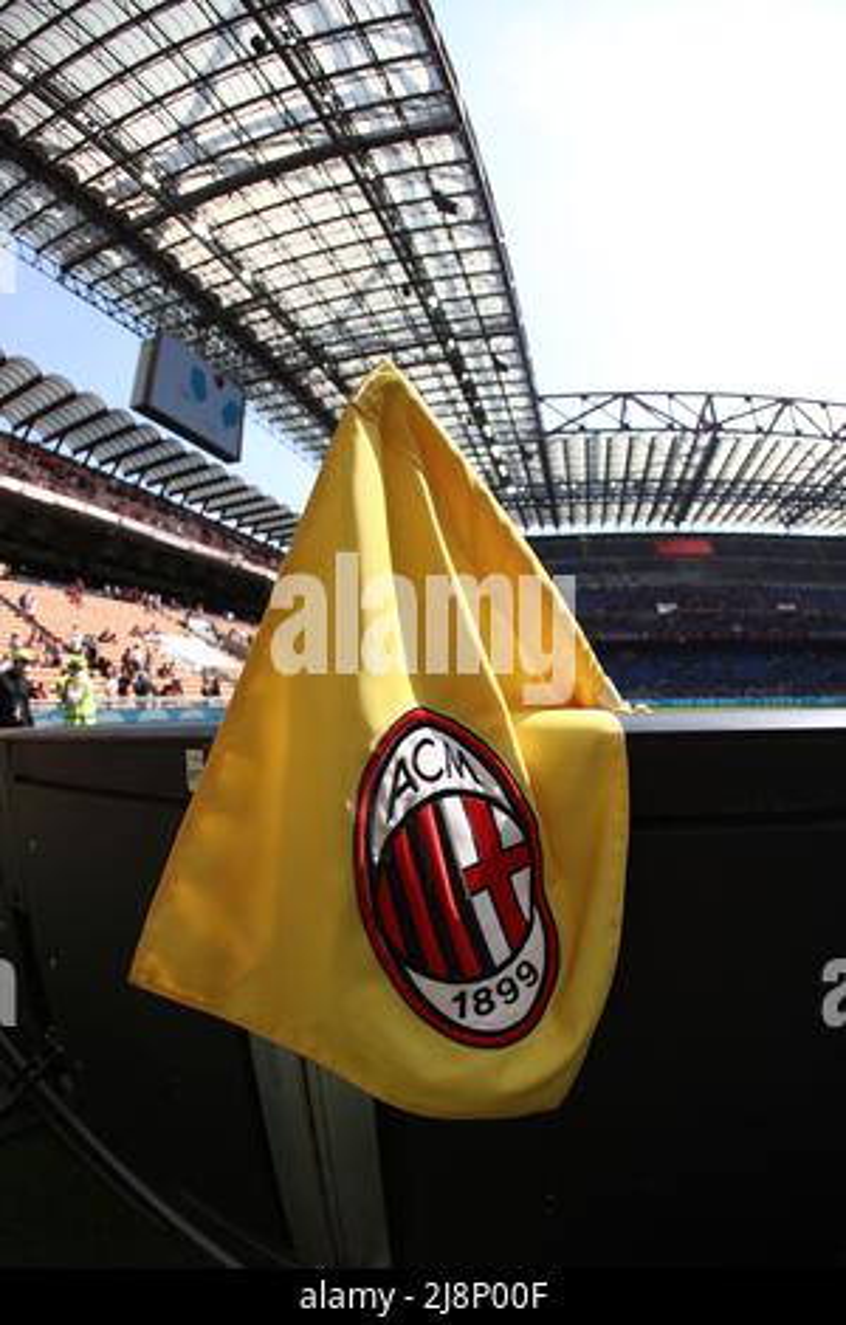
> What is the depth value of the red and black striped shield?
It's 52.6 cm away.
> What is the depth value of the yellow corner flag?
It's 53.0 cm away.
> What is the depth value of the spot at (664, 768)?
It's 54.9 cm away.
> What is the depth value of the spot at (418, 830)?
It's 52.9 cm away.
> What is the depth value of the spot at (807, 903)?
It's 56.4 cm away.
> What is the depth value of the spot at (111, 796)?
It's 71.5 cm away.
